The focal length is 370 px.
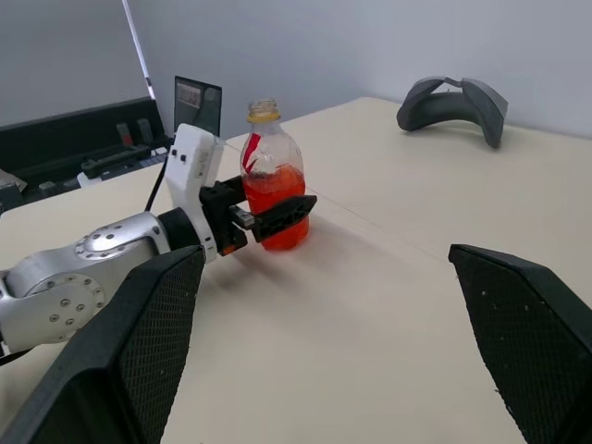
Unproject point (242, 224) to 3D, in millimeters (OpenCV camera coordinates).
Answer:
(-45, 1, 326)

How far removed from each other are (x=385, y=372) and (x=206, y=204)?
0.197m

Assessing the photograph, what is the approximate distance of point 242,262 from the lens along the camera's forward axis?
0.402m

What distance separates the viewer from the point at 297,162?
37.0cm

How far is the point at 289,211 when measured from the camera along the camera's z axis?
34.7 centimetres

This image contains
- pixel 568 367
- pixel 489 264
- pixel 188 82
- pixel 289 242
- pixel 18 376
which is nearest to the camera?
pixel 568 367

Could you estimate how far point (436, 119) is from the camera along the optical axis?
2.199 feet

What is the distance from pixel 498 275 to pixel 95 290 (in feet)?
0.887

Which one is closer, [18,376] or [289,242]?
[18,376]

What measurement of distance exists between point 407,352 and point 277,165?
0.656 ft

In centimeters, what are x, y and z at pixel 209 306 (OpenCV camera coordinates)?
(-7.9, 7.8, 34.3)

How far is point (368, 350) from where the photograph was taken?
0.289m

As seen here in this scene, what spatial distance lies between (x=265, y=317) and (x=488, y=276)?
263mm

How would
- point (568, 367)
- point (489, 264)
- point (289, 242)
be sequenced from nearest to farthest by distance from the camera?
point (568, 367)
point (489, 264)
point (289, 242)

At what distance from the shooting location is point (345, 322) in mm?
316

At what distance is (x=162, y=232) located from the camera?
0.301 m

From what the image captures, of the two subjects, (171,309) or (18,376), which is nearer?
(171,309)

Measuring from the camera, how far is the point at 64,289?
0.825ft

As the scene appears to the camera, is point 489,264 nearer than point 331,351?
Yes

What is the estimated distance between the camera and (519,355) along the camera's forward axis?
7.3 cm

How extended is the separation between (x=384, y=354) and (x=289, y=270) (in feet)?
0.441

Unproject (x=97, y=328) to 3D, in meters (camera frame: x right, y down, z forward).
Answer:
(-0.033, 0.018, 0.061)
